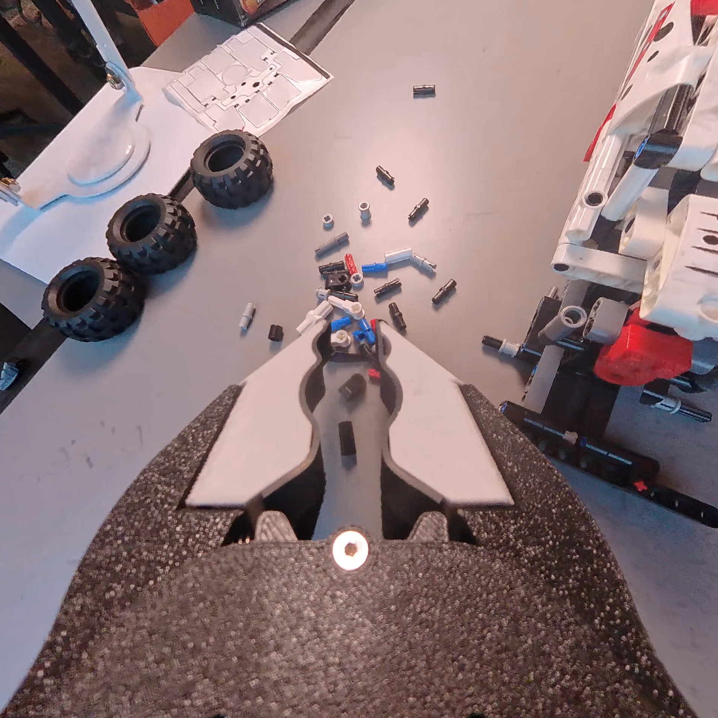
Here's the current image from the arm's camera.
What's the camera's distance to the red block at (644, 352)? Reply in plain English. It's roughly 9.0cm from the lens.
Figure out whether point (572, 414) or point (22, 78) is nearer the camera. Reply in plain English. Should be point (572, 414).
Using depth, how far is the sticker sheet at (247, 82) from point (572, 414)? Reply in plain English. ~34.9cm
